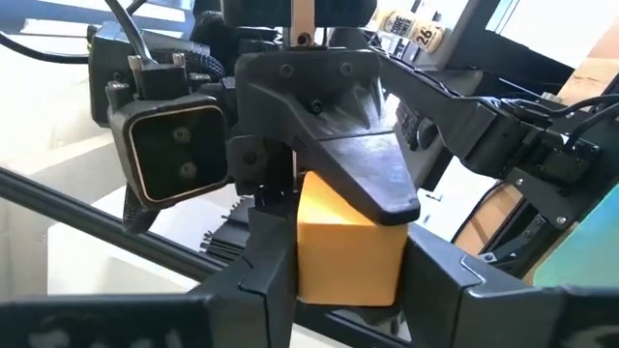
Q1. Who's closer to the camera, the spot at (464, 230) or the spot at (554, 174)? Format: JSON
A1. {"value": "spot at (554, 174)"}

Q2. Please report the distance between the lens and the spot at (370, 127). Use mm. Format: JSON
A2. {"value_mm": 111}

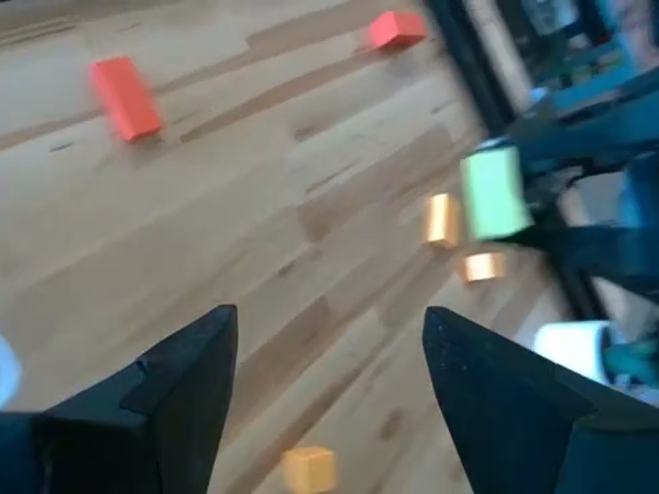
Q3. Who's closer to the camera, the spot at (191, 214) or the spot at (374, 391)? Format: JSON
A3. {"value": "spot at (191, 214)"}

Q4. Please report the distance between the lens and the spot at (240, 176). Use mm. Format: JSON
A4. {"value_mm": 396}

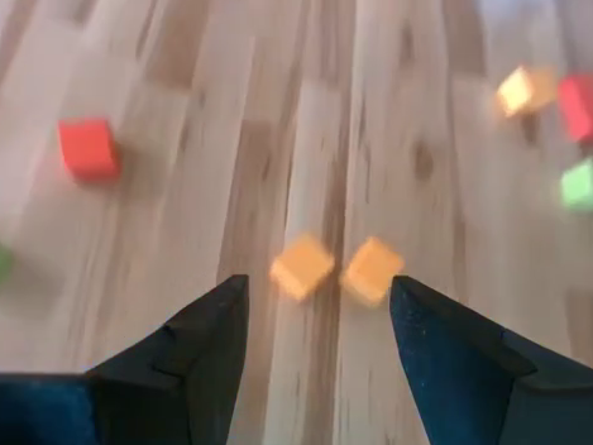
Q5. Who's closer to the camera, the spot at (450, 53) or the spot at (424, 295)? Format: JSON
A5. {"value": "spot at (424, 295)"}

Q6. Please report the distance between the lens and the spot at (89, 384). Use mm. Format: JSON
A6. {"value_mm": 35}

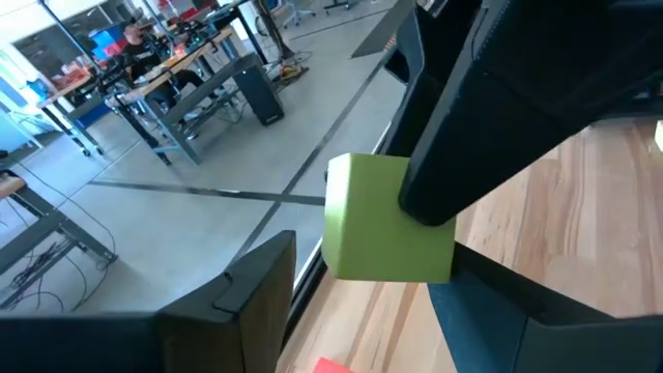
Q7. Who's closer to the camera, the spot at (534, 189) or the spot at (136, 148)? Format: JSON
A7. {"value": "spot at (534, 189)"}

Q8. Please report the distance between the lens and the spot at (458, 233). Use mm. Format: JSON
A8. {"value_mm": 460}

